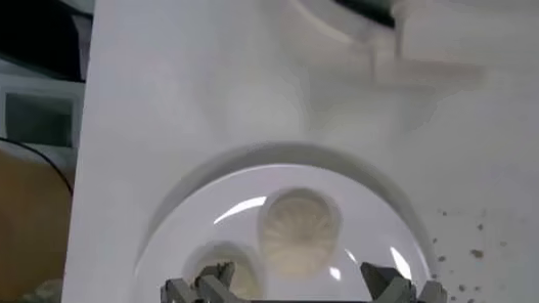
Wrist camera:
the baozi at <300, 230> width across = 8 cm
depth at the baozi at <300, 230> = 35 cm
